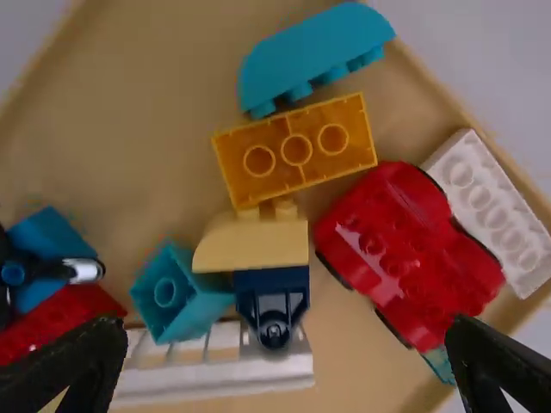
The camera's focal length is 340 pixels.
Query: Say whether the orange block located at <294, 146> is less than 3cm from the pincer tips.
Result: No
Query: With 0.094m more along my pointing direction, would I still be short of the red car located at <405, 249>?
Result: No
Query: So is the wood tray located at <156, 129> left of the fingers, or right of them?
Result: Pretty sure it's left.
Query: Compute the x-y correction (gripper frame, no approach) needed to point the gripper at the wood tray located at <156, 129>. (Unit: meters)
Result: Move 0.060m left and 0.038m up.
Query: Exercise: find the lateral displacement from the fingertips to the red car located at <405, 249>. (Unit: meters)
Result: Probably 0.057m right.
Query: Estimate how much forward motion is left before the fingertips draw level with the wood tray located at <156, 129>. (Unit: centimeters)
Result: Something like 8.7cm.
